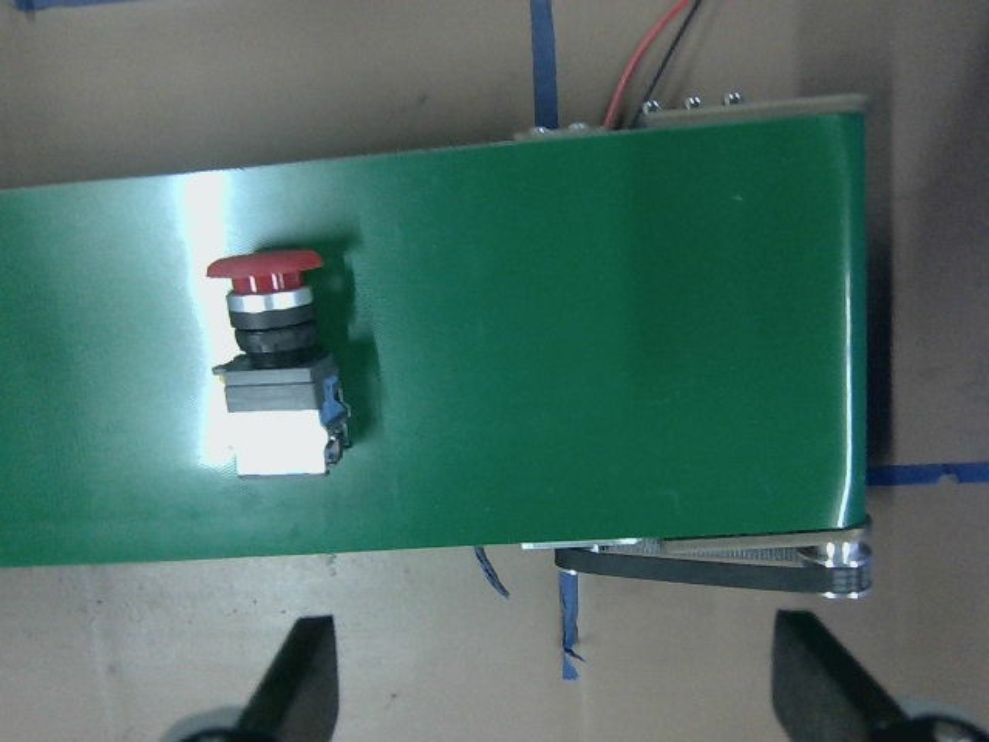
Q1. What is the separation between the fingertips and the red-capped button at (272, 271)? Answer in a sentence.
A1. The red-capped button at (272, 271) is located 152 mm from the end effector's fingertips.

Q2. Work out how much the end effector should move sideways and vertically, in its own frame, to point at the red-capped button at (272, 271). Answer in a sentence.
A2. The alignment correction needed for the red-capped button at (272, 271) in gripper coordinates is 88 mm to the left and 82 mm up.

